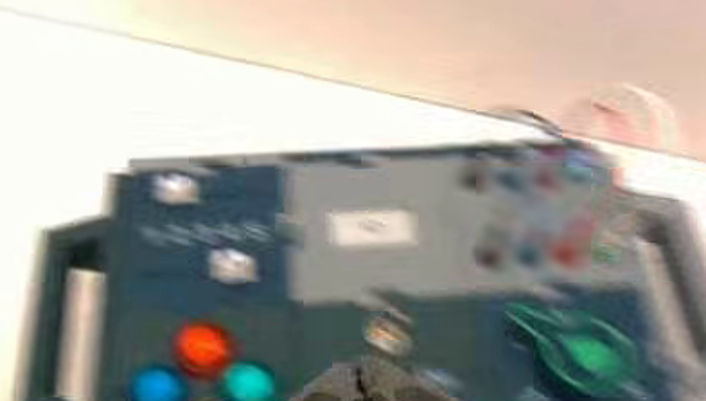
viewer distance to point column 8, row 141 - 0.59 meters.
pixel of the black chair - Not found.
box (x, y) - column 365, row 326
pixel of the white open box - Not in the image.
